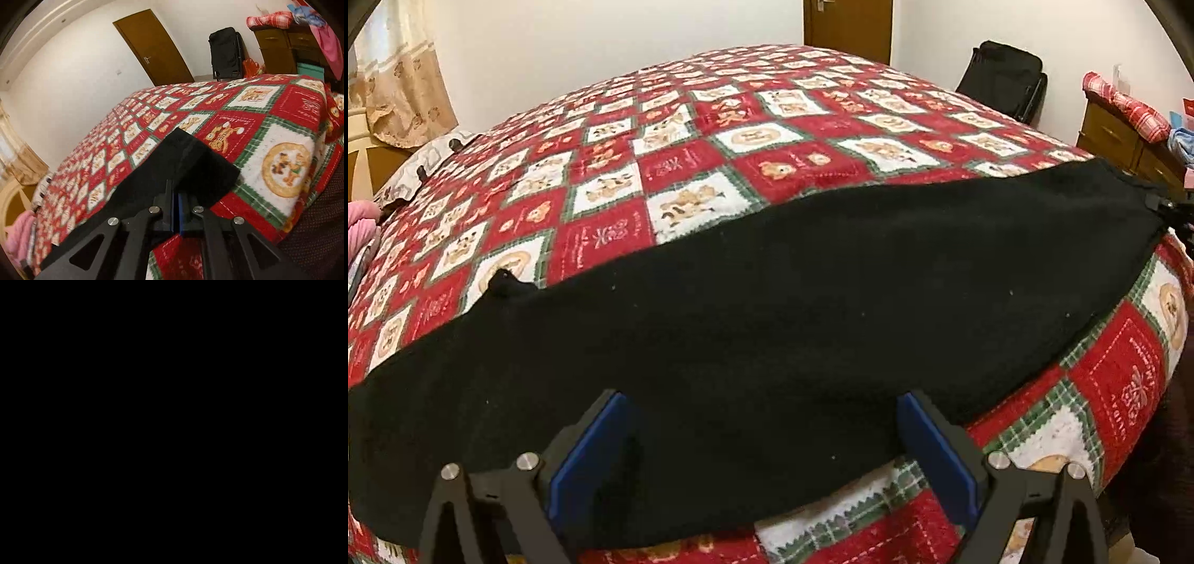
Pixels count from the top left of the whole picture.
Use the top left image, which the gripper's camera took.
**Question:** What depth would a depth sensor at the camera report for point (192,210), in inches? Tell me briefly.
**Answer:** Roughly 3.0 in from the viewpoint.

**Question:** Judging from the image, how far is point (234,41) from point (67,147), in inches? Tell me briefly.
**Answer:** 122.5 in

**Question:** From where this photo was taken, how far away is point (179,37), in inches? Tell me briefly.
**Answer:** 78.3 in or so.

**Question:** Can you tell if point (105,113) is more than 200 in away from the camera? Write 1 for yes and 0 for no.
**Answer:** 0

